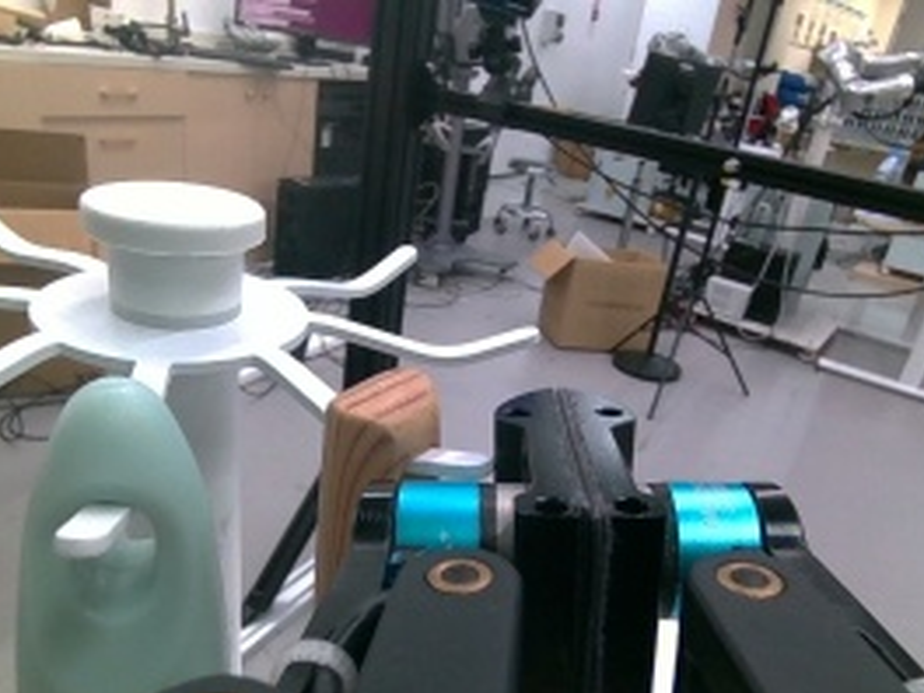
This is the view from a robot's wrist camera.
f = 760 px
- Compared to 1 m, is the cardboard box at (x=600, y=306) wider?
= no
- Work out how far the cardboard box at (x=600, y=306) is from the camera's viewpoint. Report lengths in m.
= 3.03
